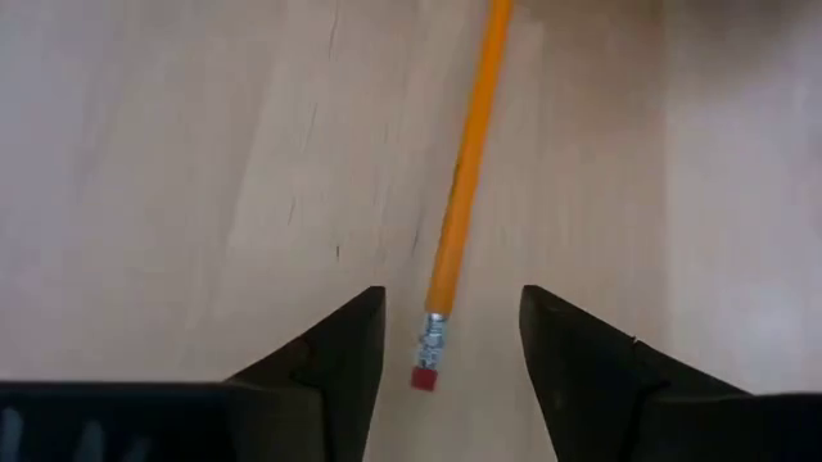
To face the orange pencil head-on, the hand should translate 1 centimetre to the right and 3 centimetres up.
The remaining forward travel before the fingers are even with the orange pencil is 4 centimetres.
